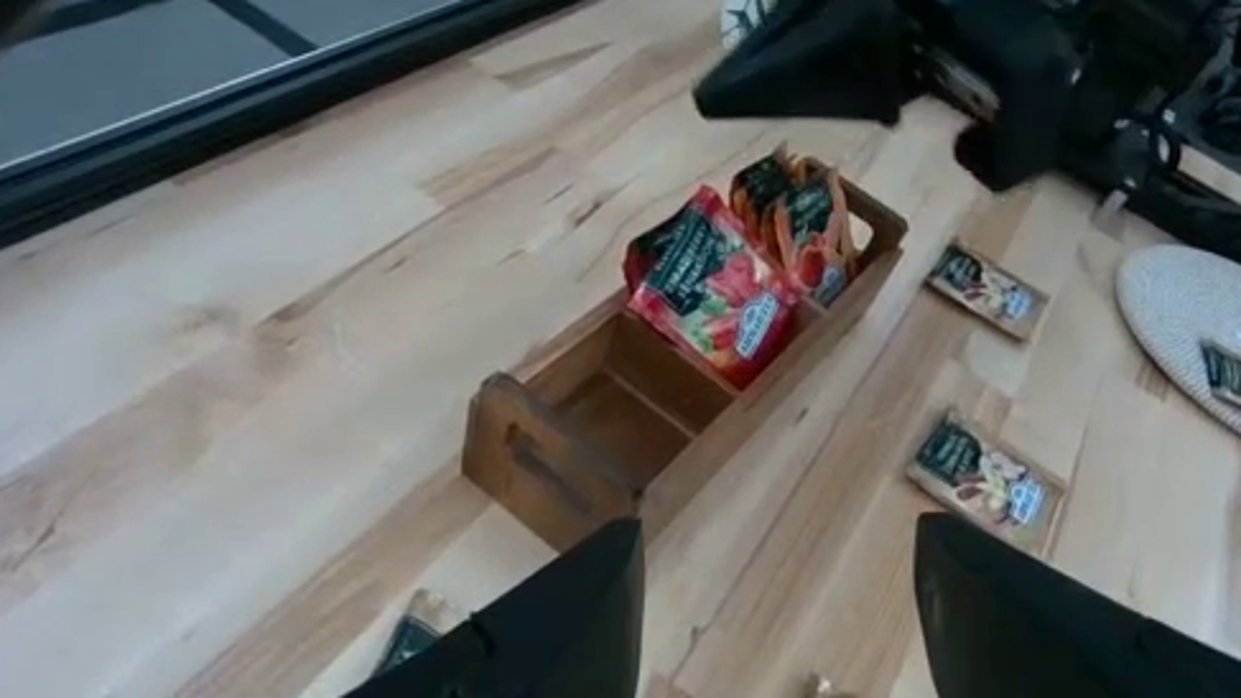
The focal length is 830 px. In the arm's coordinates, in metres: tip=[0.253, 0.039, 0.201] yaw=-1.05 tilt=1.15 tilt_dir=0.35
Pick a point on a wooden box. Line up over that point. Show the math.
Wooden box: pixel (559, 424)
Where the gripper would land: below the image
Gap right in the image ~ -0.020 m
Gap up in the image ~ 0.135 m
Image right, in the arm's axes = (cos(yaw), sin(yaw)) = (cos(-1.05), sin(-1.05)) = (0.498, -0.867)
Image up, in the arm's axes = (-sin(yaw), cos(yaw)) = (0.867, 0.498)
Move = gap right * image right + gap up * image up = -0.020 * (0.498, -0.867) + 0.135 * (0.867, 0.498) = (0.107, 0.085) m
New position = tip + move = (0.253, 0.039) + (0.107, 0.085) = (0.360, 0.124) m
Length of the move = sqrt(0.107**2 + 0.085**2) = 0.137 m
Lined up to begin with (within 0.02 m)? 0.137 >= 0.02, so no
